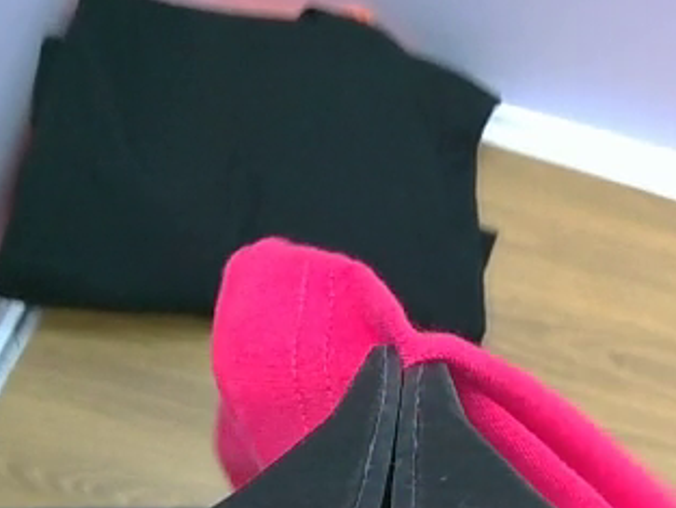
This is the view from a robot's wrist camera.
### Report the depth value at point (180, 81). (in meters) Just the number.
0.543

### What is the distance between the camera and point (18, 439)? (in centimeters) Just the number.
51.3

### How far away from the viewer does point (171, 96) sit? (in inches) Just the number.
21.2

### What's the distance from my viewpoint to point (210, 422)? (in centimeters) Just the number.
51.9

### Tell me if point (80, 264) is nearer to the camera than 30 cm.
nope

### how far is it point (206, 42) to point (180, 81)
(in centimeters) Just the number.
3.4

